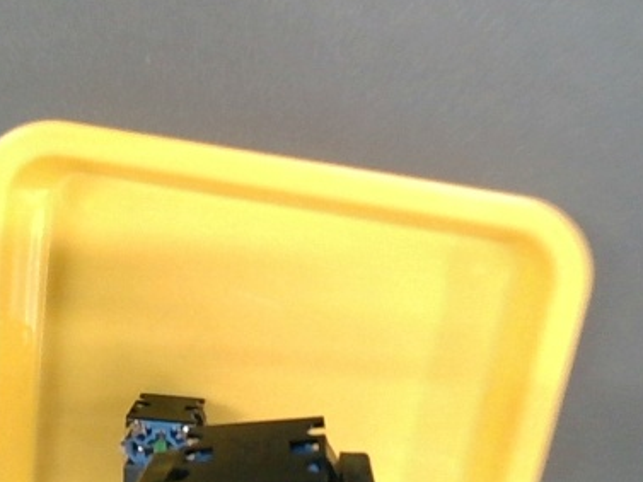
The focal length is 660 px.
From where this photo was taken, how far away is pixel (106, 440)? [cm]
The depth is 32.5 centimeters.
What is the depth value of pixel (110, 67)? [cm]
Pixel (110, 67) sits about 29.4 centimeters away.
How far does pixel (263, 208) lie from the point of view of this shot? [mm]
That's 305 millimeters.
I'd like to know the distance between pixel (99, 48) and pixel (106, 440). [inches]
About 7.5 inches, straight-line.
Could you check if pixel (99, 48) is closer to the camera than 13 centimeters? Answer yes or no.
no
